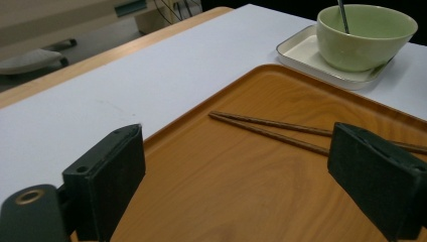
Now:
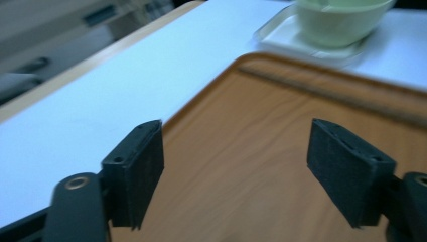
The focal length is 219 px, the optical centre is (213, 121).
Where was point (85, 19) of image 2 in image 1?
[115, 9]
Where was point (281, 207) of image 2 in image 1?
[274, 207]
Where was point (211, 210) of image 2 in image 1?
[211, 199]
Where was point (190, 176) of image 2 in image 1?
[196, 167]
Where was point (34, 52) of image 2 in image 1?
[66, 34]
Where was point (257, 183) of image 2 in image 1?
[256, 182]
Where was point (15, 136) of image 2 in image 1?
[45, 107]
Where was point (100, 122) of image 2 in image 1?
[121, 106]
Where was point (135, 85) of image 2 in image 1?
[158, 77]
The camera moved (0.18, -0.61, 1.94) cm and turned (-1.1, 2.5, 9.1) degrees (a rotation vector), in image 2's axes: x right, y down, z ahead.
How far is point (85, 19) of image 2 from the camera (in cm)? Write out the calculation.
Match in image 1: (115, 9)
Lens distortion: small
Without the rotation = (115, 9) rotated by (1.1, -2.5, -9.1) degrees = (85, 19)
Disparity in x = 85 - 85 = 0 px, too small to triangulate
Estimated depth ≈ 119.7 cm
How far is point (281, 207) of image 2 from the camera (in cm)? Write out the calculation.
Match in image 1: (274, 207)
Lens distortion: small
Without the rotation = (274, 207) rotated by (1.1, -2.5, -9.1) degrees = (276, 191)
Disparity in y = 191 - 207 = -16 px
Pixels from centre = 191 - 121 = 70 px
Depth = (focal length × move down - pixels from centre × move ahead) / disparity = (219 × (-0.61) - 70 × 1.94) / (-16) = (-133.59 - 135.8) / (-16) = -269.39 / (-16) = 16.8 cm
